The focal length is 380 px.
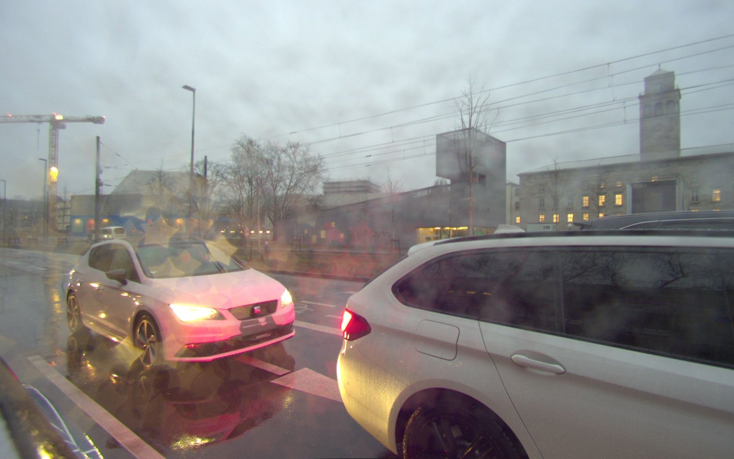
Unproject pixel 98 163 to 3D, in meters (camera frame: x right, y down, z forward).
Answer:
(-23.20, -5.54, 33.72)

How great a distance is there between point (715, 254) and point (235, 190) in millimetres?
75430

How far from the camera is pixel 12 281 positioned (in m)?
12.4

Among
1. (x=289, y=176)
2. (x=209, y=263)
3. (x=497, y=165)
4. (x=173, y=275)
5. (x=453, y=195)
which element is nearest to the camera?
(x=173, y=275)

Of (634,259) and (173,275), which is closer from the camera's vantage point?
(634,259)

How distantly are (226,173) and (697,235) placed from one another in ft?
229

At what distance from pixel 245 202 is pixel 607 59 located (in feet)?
204

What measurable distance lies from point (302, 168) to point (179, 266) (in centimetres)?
7469

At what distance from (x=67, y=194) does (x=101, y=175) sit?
5901mm

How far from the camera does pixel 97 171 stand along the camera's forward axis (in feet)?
110

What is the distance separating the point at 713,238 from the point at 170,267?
277 inches

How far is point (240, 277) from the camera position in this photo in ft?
16.1

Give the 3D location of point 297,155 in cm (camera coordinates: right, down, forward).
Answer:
(-1334, -1472, 7954)

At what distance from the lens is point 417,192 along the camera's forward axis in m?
47.3

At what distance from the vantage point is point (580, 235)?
184cm

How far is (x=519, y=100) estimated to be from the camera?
6.25 ft

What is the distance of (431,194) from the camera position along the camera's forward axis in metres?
45.6

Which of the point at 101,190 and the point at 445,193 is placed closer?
the point at 101,190

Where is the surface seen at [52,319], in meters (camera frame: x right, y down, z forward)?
(-5.46, 1.56, 6.75)

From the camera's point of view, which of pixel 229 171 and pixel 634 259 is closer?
pixel 634 259

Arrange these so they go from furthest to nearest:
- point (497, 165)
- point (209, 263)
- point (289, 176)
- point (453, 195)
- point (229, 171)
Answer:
point (289, 176) > point (229, 171) > point (497, 165) > point (453, 195) > point (209, 263)

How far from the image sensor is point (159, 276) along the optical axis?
664 cm

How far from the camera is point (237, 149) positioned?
240 feet
